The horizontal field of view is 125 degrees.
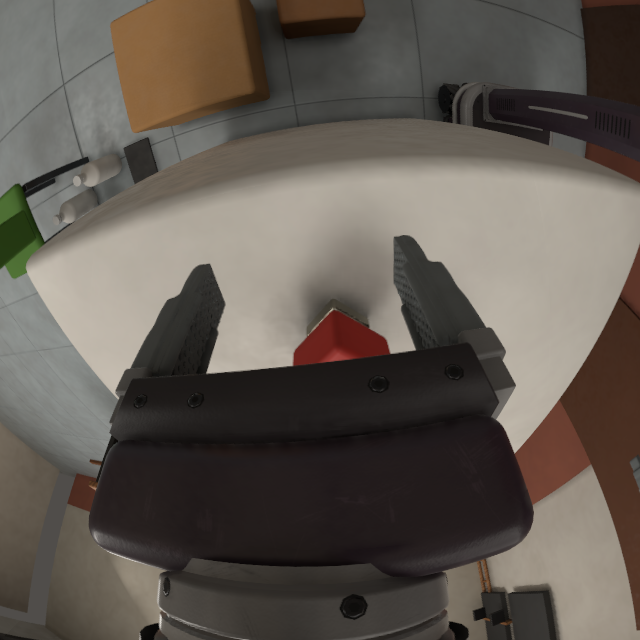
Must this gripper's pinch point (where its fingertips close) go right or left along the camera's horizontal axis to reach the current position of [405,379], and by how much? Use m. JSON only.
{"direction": "right", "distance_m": 0.028}

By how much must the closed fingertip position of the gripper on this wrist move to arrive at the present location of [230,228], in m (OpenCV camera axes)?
(-0.055, -0.039, 0.043)

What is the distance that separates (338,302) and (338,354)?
0.213 ft

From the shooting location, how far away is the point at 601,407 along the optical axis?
984mm

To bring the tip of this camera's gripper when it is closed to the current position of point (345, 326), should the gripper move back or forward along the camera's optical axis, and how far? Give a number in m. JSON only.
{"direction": "forward", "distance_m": 0.047}

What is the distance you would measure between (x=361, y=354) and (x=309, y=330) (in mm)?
69

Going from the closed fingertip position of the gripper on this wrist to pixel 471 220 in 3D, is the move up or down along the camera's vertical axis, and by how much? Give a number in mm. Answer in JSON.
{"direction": "up", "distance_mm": 50}

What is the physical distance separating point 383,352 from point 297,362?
0.063 meters

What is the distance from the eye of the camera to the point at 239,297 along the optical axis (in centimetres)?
23.3

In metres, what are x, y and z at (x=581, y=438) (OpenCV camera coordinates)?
(1.523, 0.690, 1.120)

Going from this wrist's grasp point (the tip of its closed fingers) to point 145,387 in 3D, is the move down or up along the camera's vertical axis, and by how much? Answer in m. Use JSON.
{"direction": "down", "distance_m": 0.044}

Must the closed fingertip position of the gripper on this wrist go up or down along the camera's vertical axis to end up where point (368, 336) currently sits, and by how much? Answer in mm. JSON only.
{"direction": "down", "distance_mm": 38}

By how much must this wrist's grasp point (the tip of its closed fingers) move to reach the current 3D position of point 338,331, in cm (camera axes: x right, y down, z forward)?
(2.1, 3.3, 3.8)

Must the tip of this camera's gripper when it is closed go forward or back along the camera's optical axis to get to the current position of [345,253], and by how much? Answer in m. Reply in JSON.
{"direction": "forward", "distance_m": 0.060}

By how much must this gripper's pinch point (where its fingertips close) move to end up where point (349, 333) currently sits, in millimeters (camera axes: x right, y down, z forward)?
(28, 35, 44)

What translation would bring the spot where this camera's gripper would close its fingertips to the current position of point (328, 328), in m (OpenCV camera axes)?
(0.014, 0.031, 0.046)

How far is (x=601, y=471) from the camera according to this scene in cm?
90.0

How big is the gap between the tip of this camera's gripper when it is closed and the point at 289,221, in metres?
0.061

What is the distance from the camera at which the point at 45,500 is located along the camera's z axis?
128.04 inches

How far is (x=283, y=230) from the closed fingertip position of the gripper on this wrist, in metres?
0.062
